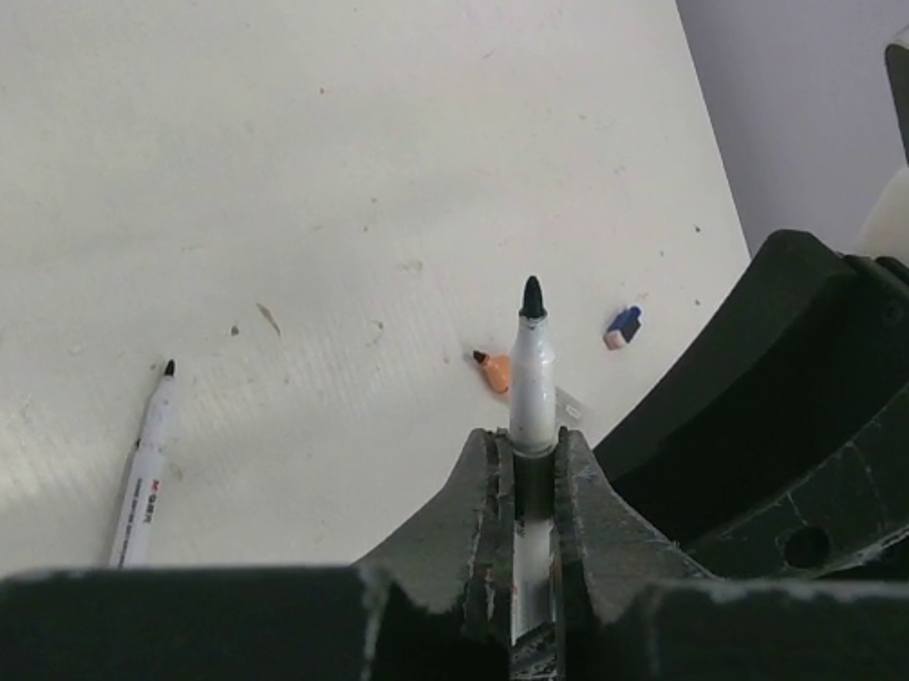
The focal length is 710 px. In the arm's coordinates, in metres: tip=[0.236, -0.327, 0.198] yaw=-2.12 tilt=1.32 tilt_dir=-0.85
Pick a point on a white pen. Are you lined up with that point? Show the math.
White pen: pixel (141, 494)
Spot straight below the gripper: (179, 498)
Error right in the image ≈ -0.016 m
Error up in the image ≈ 0.000 m
Image right, in the arm's axes = (cos(yaw), sin(yaw)) = (cos(-2.12), sin(-2.12)) = (-0.522, -0.853)
Image up, in the arm's axes = (-sin(yaw), cos(yaw)) = (0.853, -0.522)
Move = error right × image right + error up × image up = -0.016 × (-0.522, -0.853) + 0.000 × (0.853, -0.522) = (0.008, 0.014) m
New position = tip + move = (0.236, -0.327) + (0.008, 0.014) = (0.244, -0.313) m
Length of the move = √(0.008² + 0.014²) = 0.016 m
Lined up (within 0.02 m)? 0.016 < 0.02, so yes
